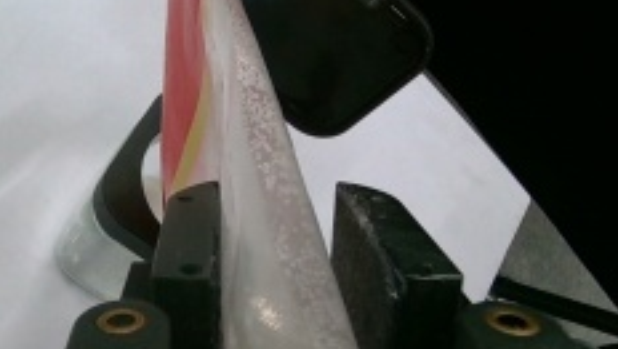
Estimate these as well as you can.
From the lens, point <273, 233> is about 8.7 centimeters away.
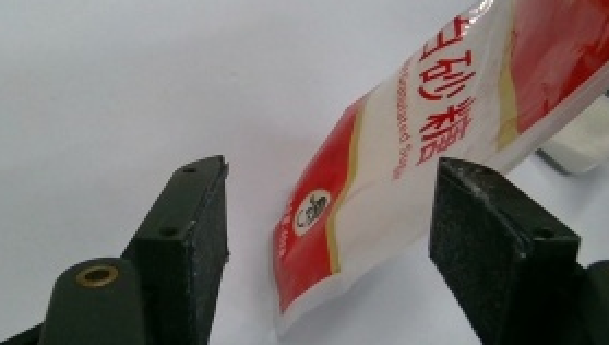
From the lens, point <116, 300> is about 6.6 centimeters away.
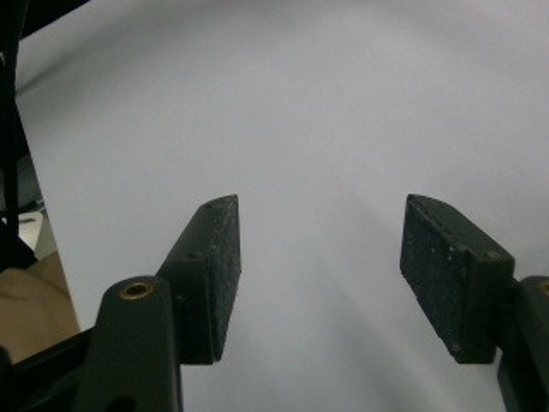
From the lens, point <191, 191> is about 22.7 centimeters away.
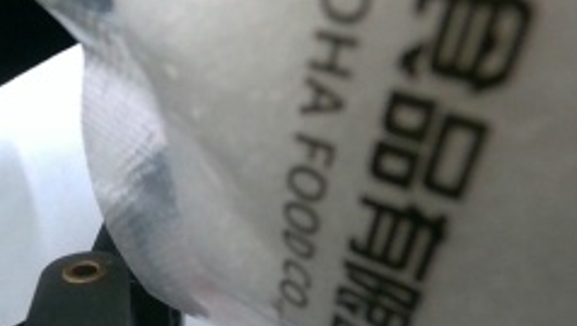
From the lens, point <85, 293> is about 7.6 centimeters away.
